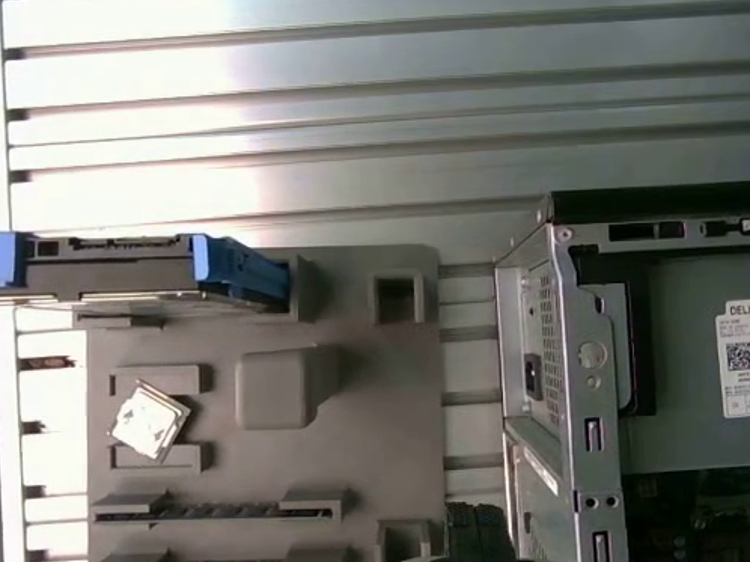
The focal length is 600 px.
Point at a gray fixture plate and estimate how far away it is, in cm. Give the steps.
Pixel: (375, 437)
Endpoints: (89, 412), (440, 407)
Size in the image = sqrt((440 - 89)**2 + (412 - 407)**2) = 351 px
Real size ~ 21.6 cm
Depth = focal length * real size / size in the image = 600 * 21.6 / 351 = 36.9 cm
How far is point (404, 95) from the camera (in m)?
0.381
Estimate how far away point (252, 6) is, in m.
0.382
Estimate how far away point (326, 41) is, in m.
0.382
